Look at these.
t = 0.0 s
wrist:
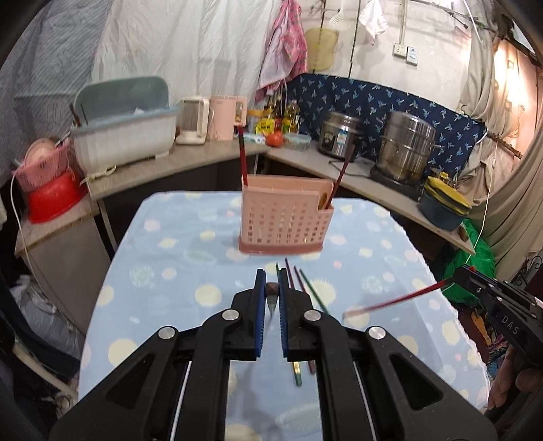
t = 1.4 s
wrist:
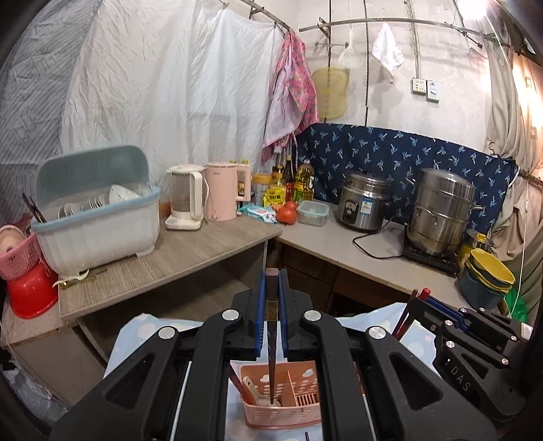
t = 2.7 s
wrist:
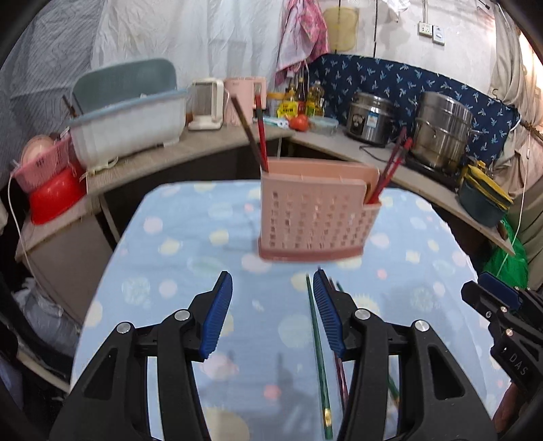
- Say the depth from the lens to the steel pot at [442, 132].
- 57.0 cm
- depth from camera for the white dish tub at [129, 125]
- 45.0 cm
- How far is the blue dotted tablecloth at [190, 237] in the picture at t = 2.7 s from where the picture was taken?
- 35.6 cm
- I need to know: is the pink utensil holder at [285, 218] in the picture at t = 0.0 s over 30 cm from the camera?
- yes
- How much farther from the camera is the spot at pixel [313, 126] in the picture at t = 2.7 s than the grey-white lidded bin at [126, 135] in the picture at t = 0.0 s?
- 46.1 cm
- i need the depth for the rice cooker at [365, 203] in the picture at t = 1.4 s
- 87.7 cm
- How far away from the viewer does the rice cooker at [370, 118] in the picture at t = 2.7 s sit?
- 85.0 cm
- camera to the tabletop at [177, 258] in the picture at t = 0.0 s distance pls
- 38.4 cm
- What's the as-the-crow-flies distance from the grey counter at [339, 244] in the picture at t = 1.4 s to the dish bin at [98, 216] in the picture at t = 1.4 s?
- 81.9 cm
